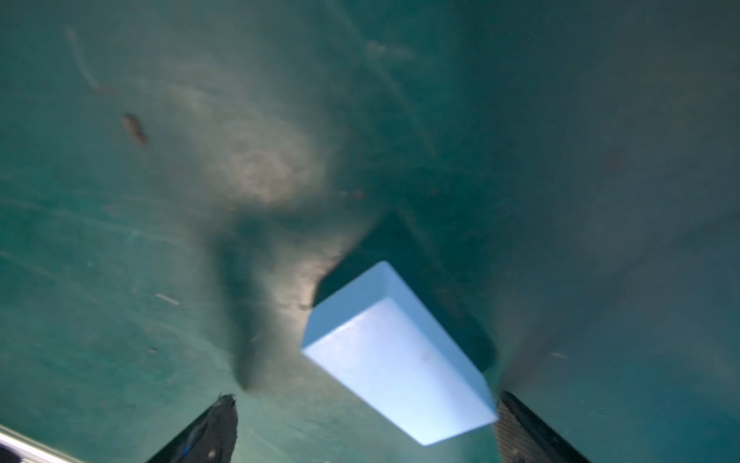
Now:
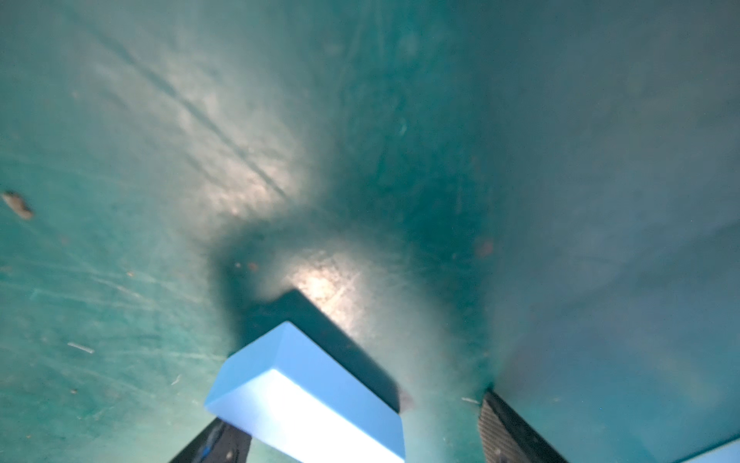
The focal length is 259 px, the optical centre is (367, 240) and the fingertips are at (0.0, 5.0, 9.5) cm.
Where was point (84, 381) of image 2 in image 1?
[164, 339]
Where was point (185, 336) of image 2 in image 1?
[270, 284]
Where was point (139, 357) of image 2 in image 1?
[223, 309]
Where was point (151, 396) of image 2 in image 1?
[228, 355]
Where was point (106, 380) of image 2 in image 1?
[186, 338]
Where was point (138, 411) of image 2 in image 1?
[213, 373]
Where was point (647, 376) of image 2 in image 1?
out of view
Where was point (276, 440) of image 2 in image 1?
[365, 390]
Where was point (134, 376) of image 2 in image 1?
[215, 332]
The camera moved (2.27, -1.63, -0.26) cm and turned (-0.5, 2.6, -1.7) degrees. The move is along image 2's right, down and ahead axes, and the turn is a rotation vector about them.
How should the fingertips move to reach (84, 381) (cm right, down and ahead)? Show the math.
Same point in image 1: (164, 339)
Lens distortion: small
With the camera's turn undone = (164, 339) rotated by (0.5, -2.6, 1.7) degrees = (142, 334)
Shift in x = 142 - 84 = 58 px
Pixels from centre = 142 - 367 = -225 px
Depth = (focal length × move right - pixels from centre × move ahead) / shift = (259 × 2.27 - (-225) × (-0.26)) / 58 = (587.93 - 58.5) / 58 = 529.43 / 58 = 9.1 cm
Right of the camera ≈ -10.0 cm
Down from the camera ≈ 4.7 cm
Offset = (right, down, depth) - fingertips = (-10.0, 4.7, 9.1) - (0.0, 5.0, 9.5) = (-10.0, -0.3, -0.4) cm
Would the fingertips close on that exact spot? no
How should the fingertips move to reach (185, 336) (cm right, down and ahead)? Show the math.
Same point in image 1: (270, 284)
Lens distortion: small
With the camera's turn undone = (270, 284) rotated by (0.5, -2.6, 1.7) degrees = (255, 279)
Shift in x = 255 - 185 = 70 px
Pixels from centre = 255 - 367 = -112 px
Depth = (focal length × move right - pixels from centre × move ahead) / shift = (259 × 2.27 - (-112) × (-0.26)) / 70 = (587.93 - 29.12) / 70 = 558.81 / 70 = 8.0 cm
Right of the camera ≈ -5.6 cm
Down from the camera ≈ 2.8 cm
Offset = (right, down, depth) - fingertips = (-5.6, 2.8, 8.0) - (0.0, 5.0, 9.5) = (-5.6, -2.2, -1.5) cm
Would the fingertips close on that exact spot? no
